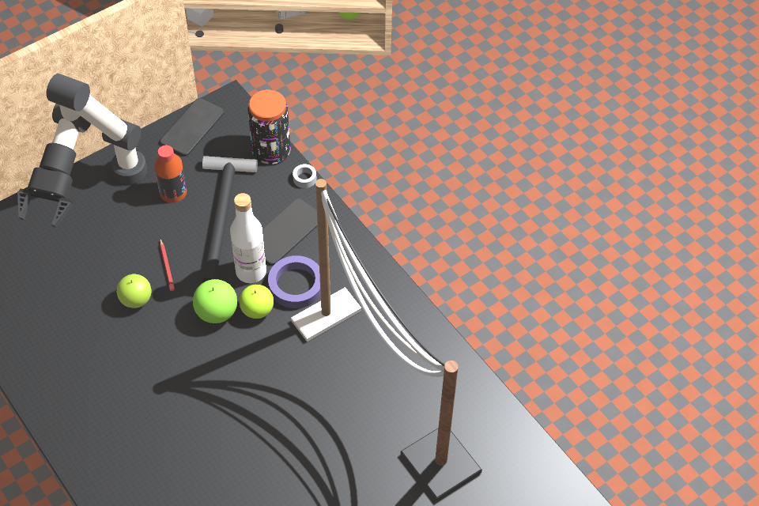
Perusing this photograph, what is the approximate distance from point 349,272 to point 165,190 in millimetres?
547

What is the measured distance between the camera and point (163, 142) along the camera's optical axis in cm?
282.9

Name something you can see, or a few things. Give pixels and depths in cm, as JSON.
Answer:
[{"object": "hammer", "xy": [222, 205], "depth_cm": 271.7}]

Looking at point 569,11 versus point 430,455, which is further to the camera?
point 569,11

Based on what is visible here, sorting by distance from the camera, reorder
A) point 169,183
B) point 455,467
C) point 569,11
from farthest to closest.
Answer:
point 569,11 → point 169,183 → point 455,467

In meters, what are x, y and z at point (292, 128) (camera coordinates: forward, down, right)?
(3.709, -0.341, -0.237)

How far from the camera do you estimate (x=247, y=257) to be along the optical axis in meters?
2.568

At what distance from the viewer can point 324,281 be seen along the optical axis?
2483 mm

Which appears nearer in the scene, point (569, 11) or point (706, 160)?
point (706, 160)

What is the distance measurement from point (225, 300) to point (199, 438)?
26.5 cm

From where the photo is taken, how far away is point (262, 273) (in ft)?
8.650

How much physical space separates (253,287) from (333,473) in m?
0.395

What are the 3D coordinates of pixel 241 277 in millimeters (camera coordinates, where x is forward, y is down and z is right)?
(2632, 47, -268)

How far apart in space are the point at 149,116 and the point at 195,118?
15.14 inches

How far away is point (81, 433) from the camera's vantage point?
2453mm

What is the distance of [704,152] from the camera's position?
367.5cm

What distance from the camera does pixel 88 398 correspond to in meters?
2.494

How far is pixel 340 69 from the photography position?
3834 mm
